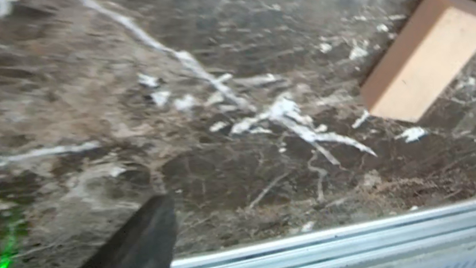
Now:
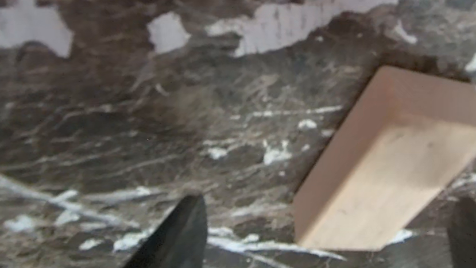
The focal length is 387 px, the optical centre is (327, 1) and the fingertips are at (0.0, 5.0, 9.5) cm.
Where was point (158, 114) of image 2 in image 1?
[302, 14]
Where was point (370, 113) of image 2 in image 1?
[428, 13]
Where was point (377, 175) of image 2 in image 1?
[429, 52]
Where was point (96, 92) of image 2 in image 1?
out of view
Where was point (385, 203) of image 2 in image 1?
[427, 78]
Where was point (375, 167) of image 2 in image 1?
[429, 44]
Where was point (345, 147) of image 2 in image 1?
[409, 39]
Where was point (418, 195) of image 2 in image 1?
[448, 72]
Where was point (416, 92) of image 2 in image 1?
[454, 1]
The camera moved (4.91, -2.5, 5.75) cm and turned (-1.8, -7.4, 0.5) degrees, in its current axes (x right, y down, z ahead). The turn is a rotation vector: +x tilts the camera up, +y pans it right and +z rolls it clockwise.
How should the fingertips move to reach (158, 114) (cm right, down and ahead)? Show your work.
In image 1: (302, 14)
Lens distortion: small
Without the rotation = (302, 14) rotated by (1.8, 7.4, -0.5) degrees = (352, 2)
Shift in x = 352 − 158 = 194 px
Pixels from centre = 352 − 327 = 25 px
Depth = (focal length × move right − pixels from centre × move ahead) ÷ shift = (387 × 4.91 − 25 × 5.75) ÷ 194 = (1900.17 − 143.75) ÷ 194 = 1756.42 ÷ 194 = 9.1 cm
Right of the camera ≈ -4.0 cm
Down from the camera ≈ 2.5 cm
From the fingertips = (right, down, depth) − fingertips = (-4.0, 2.5, 9.1) − (0.0, 5.0, 9.5) = (-4.0, -2.5, -0.4) cm
Between the fingers? no
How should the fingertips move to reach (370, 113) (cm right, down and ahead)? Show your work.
In image 1: (428, 13)
Lens distortion: small
Without the rotation = (428, 13) rotated by (1.8, 7.4, -0.5) degrees = (484, 0)
Shift in x = 484 − 370 = 114 px
Pixels from centre = 484 − 327 = 157 px
Depth = (focal length × move right − pixels from centre × move ahead) ÷ shift = (387 × 4.91 − 157 × 5.75) ÷ 114 = (1900.17 − 902.75) ÷ 114 = 997.42 ÷ 114 = 8.7 cm
Right of the camera = (x − centre x) × depth ÷ focal length = (370 − 327) × 8.7 ÷ 387 = 1.0 cm
Down from the camera = (y − centre y) × depth ÷ focal length = (113 − 1) × 8.7 ÷ 387 = 2.5 cm
From the fingertips = (right, down, depth) − fingertips = (1.0, 2.5, 8.7) − (0.0, 5.0, 9.5) = (1.0, -2.5, -0.8) cm
Between the fingers? no
